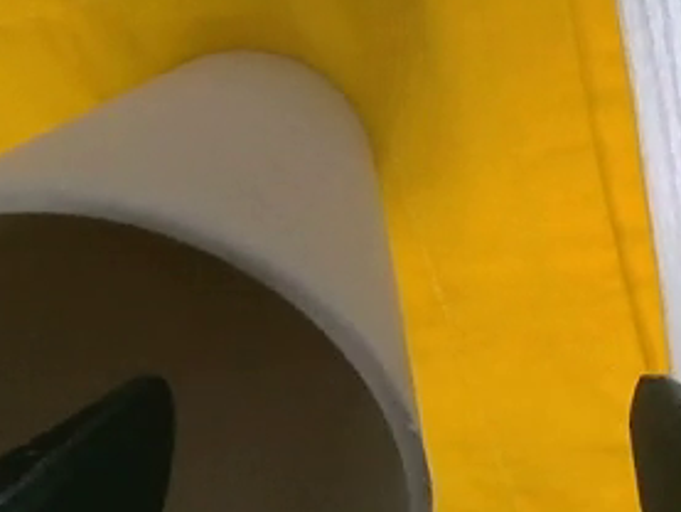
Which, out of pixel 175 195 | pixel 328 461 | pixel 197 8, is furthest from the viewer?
pixel 197 8

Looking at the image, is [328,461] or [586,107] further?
[586,107]

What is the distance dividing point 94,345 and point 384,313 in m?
0.082

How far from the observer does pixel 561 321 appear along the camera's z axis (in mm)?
245

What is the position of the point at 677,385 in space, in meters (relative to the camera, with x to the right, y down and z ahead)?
(0.049, 0.019, 0.137)

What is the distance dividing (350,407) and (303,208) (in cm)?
5.7

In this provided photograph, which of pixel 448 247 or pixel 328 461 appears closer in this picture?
pixel 328 461

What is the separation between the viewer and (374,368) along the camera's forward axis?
10.9 cm

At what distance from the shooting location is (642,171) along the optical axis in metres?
0.228

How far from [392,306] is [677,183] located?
0.393 feet

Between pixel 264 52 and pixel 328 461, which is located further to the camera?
pixel 264 52

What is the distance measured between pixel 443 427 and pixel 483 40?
0.105m

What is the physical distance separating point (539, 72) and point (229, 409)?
4.03 inches

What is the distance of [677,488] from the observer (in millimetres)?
123

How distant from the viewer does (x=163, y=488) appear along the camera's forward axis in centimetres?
14.5

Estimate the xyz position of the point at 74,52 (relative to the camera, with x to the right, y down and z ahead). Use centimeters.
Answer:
(-6.0, -4.6, 22.6)

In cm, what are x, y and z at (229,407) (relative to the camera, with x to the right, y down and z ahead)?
(-2.1, 3.0, 19.3)

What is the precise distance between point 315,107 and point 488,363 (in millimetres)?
92

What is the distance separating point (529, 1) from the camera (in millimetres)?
212

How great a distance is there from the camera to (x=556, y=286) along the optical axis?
0.790 feet

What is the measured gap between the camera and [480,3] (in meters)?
0.214

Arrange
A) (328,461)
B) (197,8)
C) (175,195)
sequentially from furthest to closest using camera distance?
1. (197,8)
2. (328,461)
3. (175,195)

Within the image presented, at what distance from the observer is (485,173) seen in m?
0.230
